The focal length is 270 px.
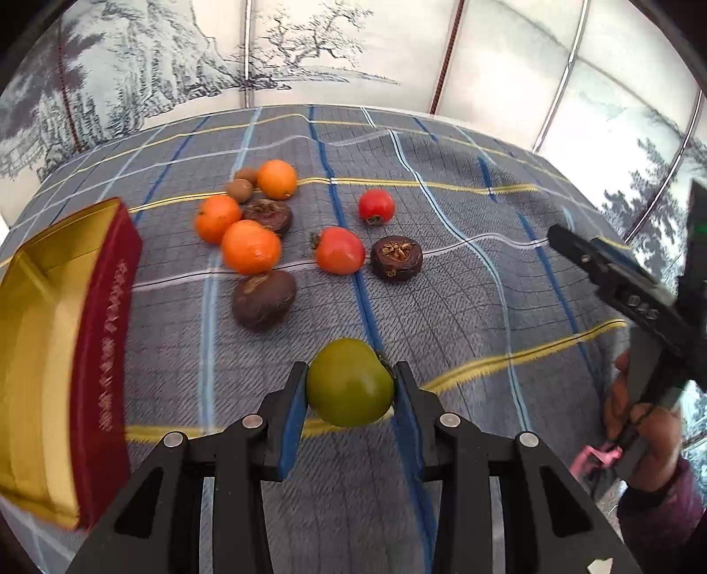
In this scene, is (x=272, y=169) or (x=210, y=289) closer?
(x=210, y=289)

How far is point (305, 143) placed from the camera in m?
0.299

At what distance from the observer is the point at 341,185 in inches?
10.26

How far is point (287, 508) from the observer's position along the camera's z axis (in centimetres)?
10.5

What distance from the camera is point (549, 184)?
1.335 feet

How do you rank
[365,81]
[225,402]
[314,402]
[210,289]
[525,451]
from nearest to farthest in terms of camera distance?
[525,451]
[314,402]
[225,402]
[210,289]
[365,81]

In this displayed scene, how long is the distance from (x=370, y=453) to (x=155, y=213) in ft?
0.922

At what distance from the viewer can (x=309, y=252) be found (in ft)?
0.661

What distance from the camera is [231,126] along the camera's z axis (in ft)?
1.159

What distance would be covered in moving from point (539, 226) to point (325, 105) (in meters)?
0.450

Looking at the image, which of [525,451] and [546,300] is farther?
[546,300]

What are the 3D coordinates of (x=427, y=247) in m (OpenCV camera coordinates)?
(0.064, -0.045, 0.224)

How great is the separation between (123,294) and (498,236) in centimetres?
31.7

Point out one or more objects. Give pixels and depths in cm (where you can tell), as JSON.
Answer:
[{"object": "plaid cloth", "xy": [464, 309], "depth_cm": 16.6}, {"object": "green fruit", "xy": [349, 382], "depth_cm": 10.0}, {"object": "toffee tin", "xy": [104, 336]}]

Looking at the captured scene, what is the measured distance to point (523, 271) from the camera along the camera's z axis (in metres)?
0.221

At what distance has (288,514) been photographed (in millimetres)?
103

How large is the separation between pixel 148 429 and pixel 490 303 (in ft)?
0.758

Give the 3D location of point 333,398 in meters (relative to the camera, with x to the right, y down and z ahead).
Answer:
(-0.007, 0.038, 0.100)
